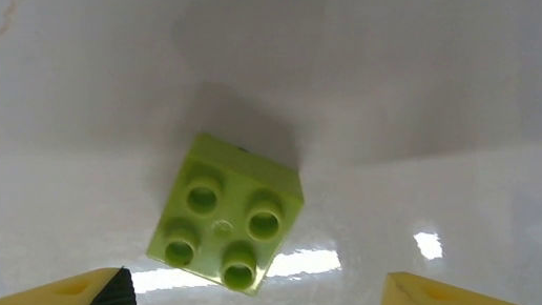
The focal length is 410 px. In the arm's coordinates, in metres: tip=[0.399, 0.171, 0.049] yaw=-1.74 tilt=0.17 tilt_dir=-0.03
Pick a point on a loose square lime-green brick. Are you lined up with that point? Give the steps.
Loose square lime-green brick: at (225, 227)
Spot straight below the gripper: (257, 263)
Error right in the image: about -0.009 m
Error up in the image: about 0.009 m
Image right, in the arm's axes = (cos(yaw), sin(yaw)) = (cos(-1.74), sin(-1.74)) = (-0.168, -0.986)
Image up, in the arm's axes = (-sin(yaw), cos(yaw)) = (0.986, -0.168)
Move = error right * image right + error up * image up = -0.009 * (-0.168, -0.986) + 0.009 * (0.986, -0.168) = (0.010, 0.007) m
Target = tip + move = (0.399, 0.171) + (0.010, 0.007) = (0.409, 0.178) m
Distance to move = sqrt(0.010^2 + 0.007^2) = 0.012 m
Lined up (within 0.02 m)? 0.012 < 0.02, so yes
